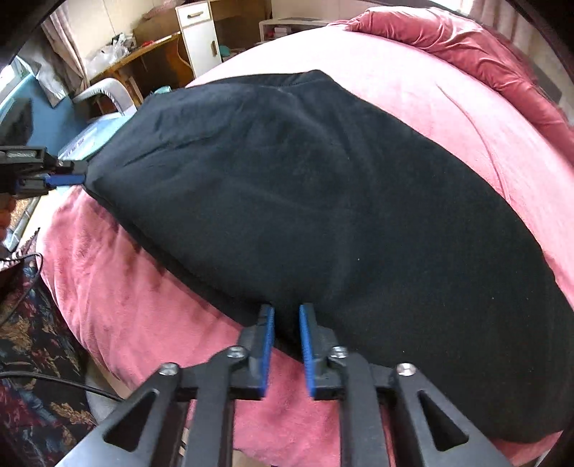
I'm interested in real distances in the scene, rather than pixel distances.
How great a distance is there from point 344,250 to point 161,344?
0.13 metres

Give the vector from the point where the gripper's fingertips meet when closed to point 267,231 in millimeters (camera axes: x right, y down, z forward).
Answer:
(-11, -47, 1)

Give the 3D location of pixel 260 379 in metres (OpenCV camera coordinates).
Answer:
(-0.008, 0.043, 0.065)

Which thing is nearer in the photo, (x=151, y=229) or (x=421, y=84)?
(x=151, y=229)

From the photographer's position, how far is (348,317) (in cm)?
11.6

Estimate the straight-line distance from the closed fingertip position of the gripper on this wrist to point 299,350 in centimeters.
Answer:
2.5

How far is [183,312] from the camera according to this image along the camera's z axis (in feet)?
0.44

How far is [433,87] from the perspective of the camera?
286 mm

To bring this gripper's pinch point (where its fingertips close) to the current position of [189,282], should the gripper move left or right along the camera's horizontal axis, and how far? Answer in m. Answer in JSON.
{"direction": "left", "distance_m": 0.062}

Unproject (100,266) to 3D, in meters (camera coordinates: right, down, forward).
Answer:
(-0.168, 0.015, 0.151)

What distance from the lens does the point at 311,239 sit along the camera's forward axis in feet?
0.42

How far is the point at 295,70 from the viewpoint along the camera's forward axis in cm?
29.3

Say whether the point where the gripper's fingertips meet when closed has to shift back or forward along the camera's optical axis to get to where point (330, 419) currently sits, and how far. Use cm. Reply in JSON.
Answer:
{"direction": "back", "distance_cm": 2.5}

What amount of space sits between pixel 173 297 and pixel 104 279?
3.12 inches

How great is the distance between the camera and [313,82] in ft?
0.61

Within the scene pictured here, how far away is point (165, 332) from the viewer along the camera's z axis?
12.8 centimetres

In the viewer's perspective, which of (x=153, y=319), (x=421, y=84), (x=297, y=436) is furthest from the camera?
(x=421, y=84)

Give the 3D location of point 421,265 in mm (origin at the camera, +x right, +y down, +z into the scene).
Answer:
(89, 10, 124)

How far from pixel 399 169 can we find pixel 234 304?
15.3 cm

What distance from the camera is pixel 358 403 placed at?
0.05m

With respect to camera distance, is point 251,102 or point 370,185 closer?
point 370,185

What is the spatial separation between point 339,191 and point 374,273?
2.30 inches

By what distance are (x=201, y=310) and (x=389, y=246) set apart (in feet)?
0.42

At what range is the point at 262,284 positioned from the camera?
12.0 centimetres

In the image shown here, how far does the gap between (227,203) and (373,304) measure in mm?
109

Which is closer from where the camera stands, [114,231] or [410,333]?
[410,333]

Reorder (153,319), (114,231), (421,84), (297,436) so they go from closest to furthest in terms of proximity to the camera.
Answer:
1. (297,436)
2. (153,319)
3. (114,231)
4. (421,84)
